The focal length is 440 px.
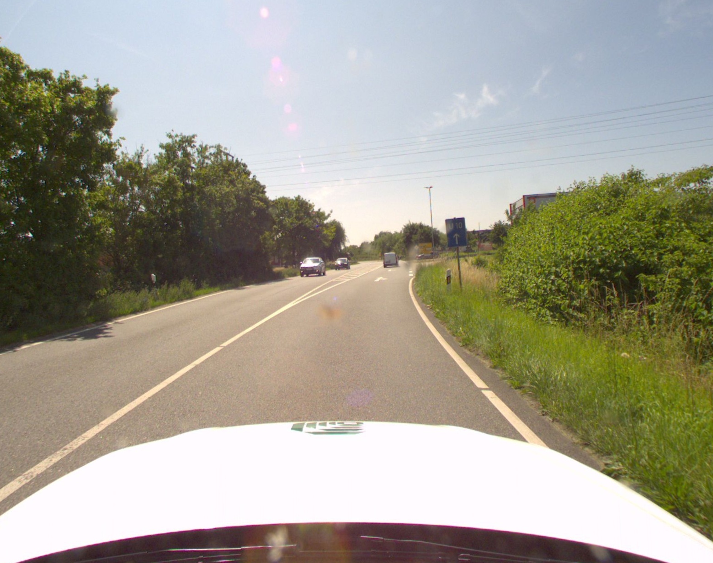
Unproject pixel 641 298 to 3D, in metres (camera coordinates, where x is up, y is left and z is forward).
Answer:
(-0.26, -4.69, 7.88)

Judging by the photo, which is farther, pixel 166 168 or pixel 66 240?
pixel 166 168

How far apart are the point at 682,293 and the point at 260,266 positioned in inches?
1241

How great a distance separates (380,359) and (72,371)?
4253mm

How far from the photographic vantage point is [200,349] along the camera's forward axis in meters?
7.14

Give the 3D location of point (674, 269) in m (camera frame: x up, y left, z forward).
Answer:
(0.19, -4.50, 6.77)

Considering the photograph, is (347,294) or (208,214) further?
(208,214)

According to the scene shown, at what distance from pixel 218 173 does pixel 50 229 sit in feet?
56.2

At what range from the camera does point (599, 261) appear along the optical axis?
8273 millimetres

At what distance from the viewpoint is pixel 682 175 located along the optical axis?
9428 millimetres

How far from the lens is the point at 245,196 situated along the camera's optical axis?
1097 inches

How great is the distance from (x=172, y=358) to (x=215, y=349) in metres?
0.88

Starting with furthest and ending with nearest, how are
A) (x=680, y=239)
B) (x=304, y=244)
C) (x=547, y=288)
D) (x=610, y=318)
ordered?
(x=304, y=244), (x=547, y=288), (x=610, y=318), (x=680, y=239)

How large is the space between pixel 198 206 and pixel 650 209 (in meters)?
20.0

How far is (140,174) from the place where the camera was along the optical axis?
20.6m

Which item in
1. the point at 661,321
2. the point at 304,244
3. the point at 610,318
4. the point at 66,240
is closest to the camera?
the point at 661,321

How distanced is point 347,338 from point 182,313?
6089 mm

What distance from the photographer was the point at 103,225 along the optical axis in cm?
1486

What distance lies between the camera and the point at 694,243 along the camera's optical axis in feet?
21.7

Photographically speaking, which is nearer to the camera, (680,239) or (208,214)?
(680,239)

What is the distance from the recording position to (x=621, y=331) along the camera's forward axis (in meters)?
7.85

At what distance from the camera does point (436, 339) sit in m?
8.17

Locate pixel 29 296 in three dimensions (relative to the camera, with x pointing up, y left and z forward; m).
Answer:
(-0.38, 8.65, 10.99)
